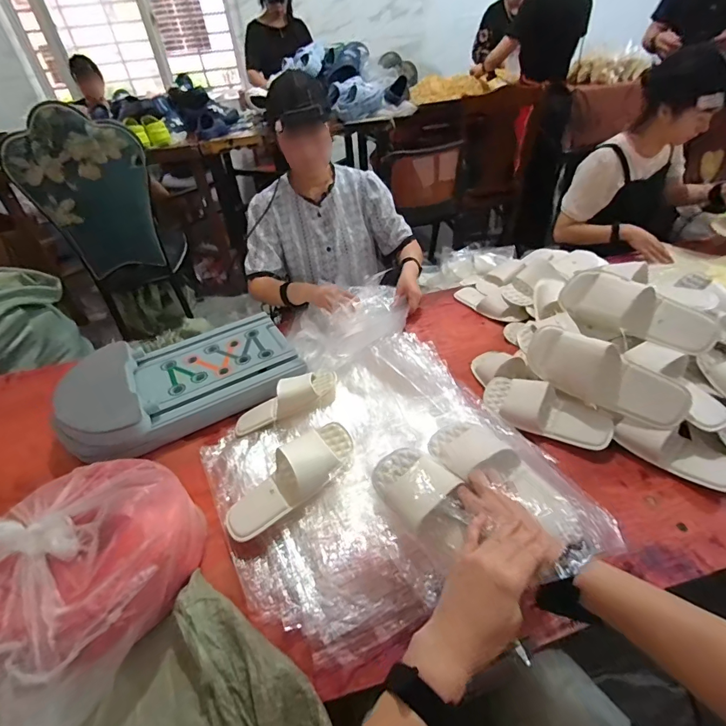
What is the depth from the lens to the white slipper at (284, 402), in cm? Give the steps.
Edges: (237, 420), (336, 384)
Physical size across the line of sight ≈ 22.3 cm
Apparent size = √((336 − 237)² + (420 − 384)²) = 105 px
Focal length ≈ 390 px
Distance = focal length × physical size / apparent size = 390 × 22.3 / 105 = 82.8 cm
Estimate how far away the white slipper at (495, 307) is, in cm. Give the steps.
Edges: (464, 287), (521, 321)
Physical size across the line of sight ≈ 19.3 cm
Apparent size = √((521 − 464)² + (321 − 287)²) = 66 px
Distance = focal length × physical size / apparent size = 390 × 19.3 / 66 = 114.0 cm
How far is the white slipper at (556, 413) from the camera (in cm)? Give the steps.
Edges: (483, 392), (614, 429)
Physical size across the line of sight ≈ 27.4 cm
Apparent size = √((614 − 483)² + (429 − 392)²) = 136 px
Distance = focal length × physical size / apparent size = 390 × 27.4 / 136 = 78.6 cm
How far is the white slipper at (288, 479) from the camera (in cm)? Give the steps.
Edges: (228, 533), (345, 429)
Physical size across the line of sight ≈ 27.6 cm
Apparent size = √((345 − 228)² + (533 − 429)²) = 157 px
Distance = focal length × physical size / apparent size = 390 × 27.6 / 157 = 68.6 cm
